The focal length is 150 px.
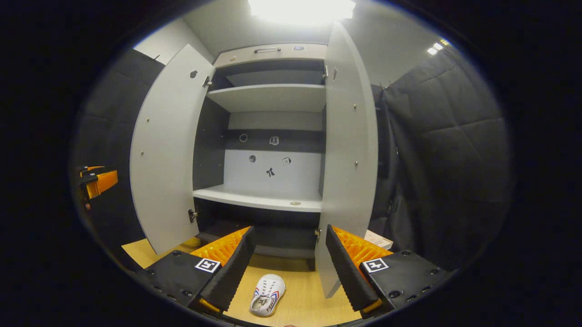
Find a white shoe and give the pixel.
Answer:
(267,294)

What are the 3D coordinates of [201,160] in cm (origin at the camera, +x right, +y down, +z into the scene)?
(-37.2, -3.2, 51.1)

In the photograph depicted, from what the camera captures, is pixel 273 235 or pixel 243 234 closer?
pixel 243 234

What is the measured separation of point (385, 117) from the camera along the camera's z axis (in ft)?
3.080

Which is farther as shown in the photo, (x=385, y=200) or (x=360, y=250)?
(x=385, y=200)

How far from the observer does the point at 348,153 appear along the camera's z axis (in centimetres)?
22.9

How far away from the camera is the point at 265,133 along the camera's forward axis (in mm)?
714

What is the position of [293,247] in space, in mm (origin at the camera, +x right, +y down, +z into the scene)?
(1, 327, 453)

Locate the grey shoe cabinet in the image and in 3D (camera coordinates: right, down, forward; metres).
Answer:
(273, 136), at (-0.099, -0.174, 0.713)

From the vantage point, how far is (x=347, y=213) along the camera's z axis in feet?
0.689

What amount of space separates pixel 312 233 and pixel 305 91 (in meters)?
0.656

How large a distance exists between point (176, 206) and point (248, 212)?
40.3 centimetres

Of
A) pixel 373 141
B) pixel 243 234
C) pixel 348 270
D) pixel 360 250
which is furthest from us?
pixel 373 141

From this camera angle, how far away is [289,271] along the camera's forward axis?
418 mm

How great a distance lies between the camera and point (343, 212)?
230 mm

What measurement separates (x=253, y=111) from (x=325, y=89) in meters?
0.414

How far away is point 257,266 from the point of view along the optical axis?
42.9 cm

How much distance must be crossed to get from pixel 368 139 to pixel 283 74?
630mm

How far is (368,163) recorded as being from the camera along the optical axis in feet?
0.507
